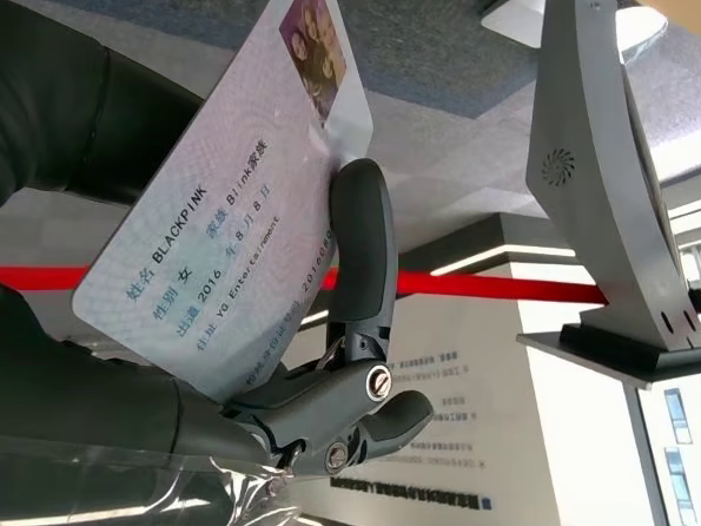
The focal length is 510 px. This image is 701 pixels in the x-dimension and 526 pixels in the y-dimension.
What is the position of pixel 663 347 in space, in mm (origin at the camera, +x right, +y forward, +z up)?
(654, 1062, -177)

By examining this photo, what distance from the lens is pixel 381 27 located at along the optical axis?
1.523 metres

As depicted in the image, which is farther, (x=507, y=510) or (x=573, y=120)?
(x=507, y=510)

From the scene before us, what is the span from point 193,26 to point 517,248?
2.571 m

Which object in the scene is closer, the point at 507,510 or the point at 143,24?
the point at 143,24

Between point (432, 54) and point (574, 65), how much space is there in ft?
1.728

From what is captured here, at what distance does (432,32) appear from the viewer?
1.574 metres

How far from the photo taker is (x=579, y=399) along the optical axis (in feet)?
10.910

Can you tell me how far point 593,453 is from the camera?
10.691 feet

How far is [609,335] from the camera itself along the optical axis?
45.31 inches

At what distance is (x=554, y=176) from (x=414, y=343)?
278.7 centimetres

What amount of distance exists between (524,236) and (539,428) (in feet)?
4.142

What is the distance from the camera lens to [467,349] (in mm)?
3523

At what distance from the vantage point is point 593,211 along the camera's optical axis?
1.208 metres

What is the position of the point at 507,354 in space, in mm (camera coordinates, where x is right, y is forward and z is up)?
(1002, 3258, -588)

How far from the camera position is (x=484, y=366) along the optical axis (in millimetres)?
3386

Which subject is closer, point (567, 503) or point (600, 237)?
point (600, 237)

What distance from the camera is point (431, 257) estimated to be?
3.866 meters

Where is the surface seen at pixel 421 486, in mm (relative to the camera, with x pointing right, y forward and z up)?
(530, 3771, -1683)

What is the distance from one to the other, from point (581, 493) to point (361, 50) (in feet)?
9.414

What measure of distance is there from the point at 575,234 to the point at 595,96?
354 millimetres
